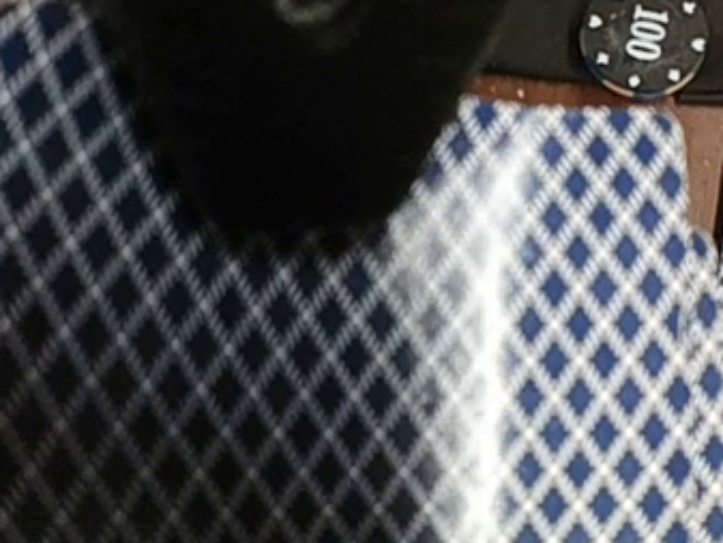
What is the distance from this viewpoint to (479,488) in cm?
5.4

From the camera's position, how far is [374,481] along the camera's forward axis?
53 mm

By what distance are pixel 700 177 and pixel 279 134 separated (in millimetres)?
195

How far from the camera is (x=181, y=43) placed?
4.2cm

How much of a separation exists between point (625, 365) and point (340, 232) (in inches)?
0.97

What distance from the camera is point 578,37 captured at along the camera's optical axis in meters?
0.215

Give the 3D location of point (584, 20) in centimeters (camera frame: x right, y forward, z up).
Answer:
(6.7, 20.1, 7.6)

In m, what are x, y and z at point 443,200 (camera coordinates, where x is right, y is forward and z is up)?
(0.006, 0.054, 0.005)

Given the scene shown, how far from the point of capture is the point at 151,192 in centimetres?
4.9

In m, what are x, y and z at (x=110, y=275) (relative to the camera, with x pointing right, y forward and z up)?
(-0.017, 0.047, 0.000)

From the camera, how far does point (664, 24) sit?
0.629 feet

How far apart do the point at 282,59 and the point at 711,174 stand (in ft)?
0.649

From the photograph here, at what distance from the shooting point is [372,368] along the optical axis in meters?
0.053

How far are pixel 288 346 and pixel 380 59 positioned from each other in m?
0.021

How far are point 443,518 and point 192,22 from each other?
0.040 meters

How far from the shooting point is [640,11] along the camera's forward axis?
0.195 m

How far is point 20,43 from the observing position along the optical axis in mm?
46
